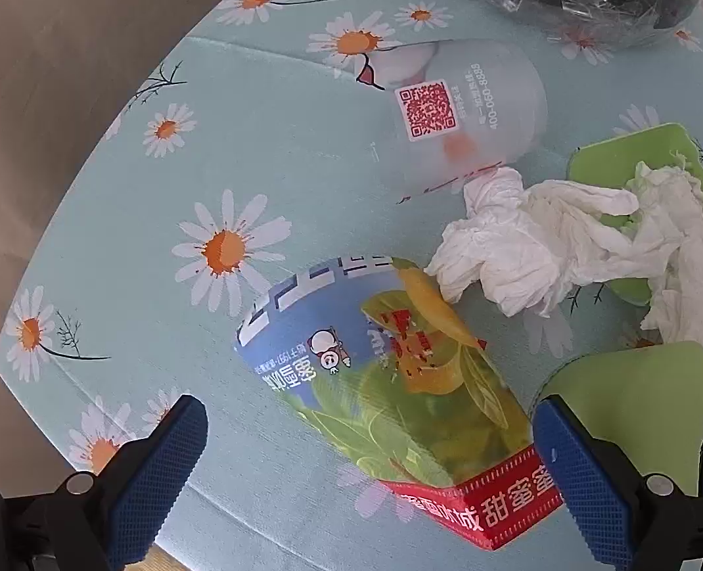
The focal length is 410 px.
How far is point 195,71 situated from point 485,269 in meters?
0.233

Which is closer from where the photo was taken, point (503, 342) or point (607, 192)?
point (607, 192)

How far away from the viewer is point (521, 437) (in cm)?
12.5

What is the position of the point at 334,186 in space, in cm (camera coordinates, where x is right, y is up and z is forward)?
(-0.9, 5.0, 20.1)

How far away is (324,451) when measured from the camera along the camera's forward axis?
170mm

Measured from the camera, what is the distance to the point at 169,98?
0.235 metres

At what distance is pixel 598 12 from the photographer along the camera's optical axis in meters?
0.166

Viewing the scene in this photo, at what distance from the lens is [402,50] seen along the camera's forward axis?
0.144 metres

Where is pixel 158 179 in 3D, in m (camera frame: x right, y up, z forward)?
(-0.117, 0.063, 0.218)

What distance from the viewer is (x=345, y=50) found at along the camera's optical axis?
22.6 cm

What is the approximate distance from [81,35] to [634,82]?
0.529m

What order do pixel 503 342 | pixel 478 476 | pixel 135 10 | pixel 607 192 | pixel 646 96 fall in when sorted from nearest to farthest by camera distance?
1. pixel 478 476
2. pixel 607 192
3. pixel 503 342
4. pixel 646 96
5. pixel 135 10

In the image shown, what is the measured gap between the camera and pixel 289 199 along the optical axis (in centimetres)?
20.3

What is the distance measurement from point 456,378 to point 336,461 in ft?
0.236

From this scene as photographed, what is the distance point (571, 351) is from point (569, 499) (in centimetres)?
10.0

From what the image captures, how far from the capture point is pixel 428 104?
5.35 inches

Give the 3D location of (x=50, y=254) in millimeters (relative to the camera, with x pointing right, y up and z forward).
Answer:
(-204, 21, 218)

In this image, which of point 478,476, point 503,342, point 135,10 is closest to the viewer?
point 478,476

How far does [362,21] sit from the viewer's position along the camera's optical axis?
232 millimetres

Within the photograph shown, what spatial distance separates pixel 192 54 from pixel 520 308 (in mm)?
272

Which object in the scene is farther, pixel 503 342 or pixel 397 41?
pixel 397 41

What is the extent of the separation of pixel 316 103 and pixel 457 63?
10.2 centimetres
